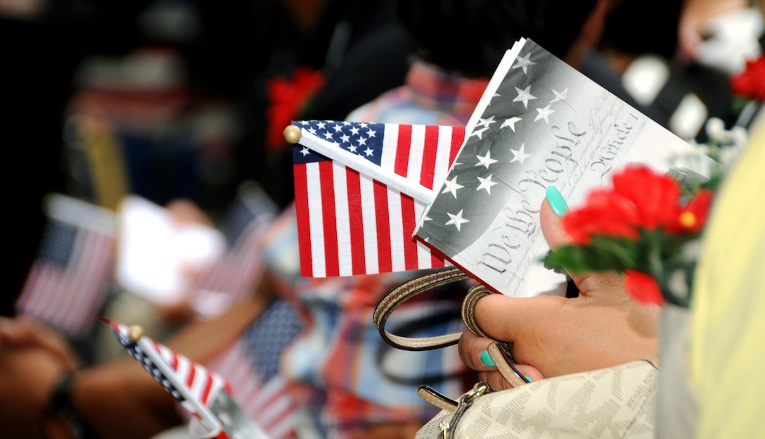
- quick q: the spot at (567, 87) farther from cam than the spot at (444, 317)? (yes/no)
= no
- How far from the spot at (451, 373) is the constitution booklet located at (531, 160)? Report lengths in m. Roughly is fine. Leave out the unit.
= 0.31
- Tell me the distance between the spot at (567, 87) and the spot at (429, 310). Report lengths in m. Roughly is fine. Leave out the unit.
= 0.32
- Of the spot at (429, 310) and the constitution booklet located at (531, 160), which sits deeper in the scene?
= spot at (429, 310)
- From this vantage point, how far off is the spot at (451, 373)? Report lengths in m. Roughly is fine. Leave out the unit.
= 0.93
